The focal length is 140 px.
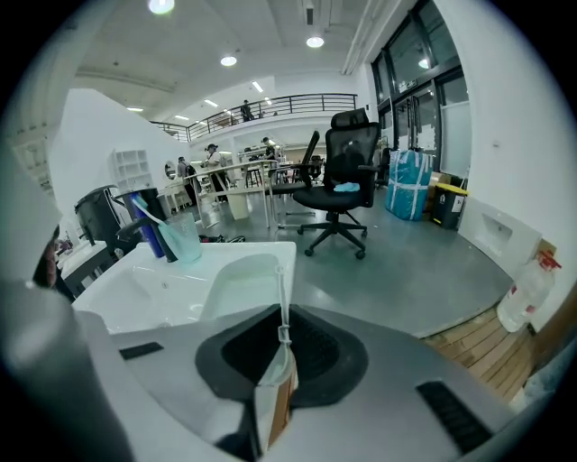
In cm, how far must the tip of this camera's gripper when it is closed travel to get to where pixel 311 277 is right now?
76.7

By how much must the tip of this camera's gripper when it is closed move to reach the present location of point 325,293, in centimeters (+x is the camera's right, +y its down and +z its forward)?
(20.7, 26.6, 60.5)

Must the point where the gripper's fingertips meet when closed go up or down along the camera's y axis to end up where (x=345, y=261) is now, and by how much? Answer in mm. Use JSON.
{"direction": "down", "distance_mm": 126}

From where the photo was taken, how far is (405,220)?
1464 millimetres

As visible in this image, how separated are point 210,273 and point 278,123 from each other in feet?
18.322

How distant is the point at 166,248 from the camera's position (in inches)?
9.88

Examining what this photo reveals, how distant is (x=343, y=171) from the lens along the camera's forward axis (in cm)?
103.2

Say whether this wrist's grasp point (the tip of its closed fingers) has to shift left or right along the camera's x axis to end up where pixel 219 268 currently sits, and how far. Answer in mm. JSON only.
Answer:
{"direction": "left", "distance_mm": 113}

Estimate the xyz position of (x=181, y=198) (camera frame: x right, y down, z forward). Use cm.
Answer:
(-307.1, -109.8, 323.6)

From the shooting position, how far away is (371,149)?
826 mm

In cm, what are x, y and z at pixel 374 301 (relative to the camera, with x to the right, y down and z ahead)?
(45.6, 34.9, 61.5)

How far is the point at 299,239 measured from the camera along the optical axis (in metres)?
1.264

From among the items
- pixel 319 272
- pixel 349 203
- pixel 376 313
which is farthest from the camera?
pixel 319 272

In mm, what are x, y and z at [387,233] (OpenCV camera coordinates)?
(1013, -32, 1229)

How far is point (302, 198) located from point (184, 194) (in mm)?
4056

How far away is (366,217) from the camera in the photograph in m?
1.634

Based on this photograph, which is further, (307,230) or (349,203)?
(307,230)

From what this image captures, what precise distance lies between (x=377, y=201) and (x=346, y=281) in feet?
7.100

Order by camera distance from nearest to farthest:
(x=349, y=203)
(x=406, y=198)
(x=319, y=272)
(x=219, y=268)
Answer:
(x=219, y=268)
(x=349, y=203)
(x=319, y=272)
(x=406, y=198)

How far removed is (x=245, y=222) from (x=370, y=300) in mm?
1625

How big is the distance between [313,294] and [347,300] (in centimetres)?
18.8

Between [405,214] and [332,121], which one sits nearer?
[332,121]

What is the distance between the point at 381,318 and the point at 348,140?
1.255 m

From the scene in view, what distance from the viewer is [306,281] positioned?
0.802 metres

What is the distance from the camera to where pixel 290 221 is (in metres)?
1.681

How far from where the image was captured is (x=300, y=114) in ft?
12.284

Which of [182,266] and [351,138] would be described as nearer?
[182,266]
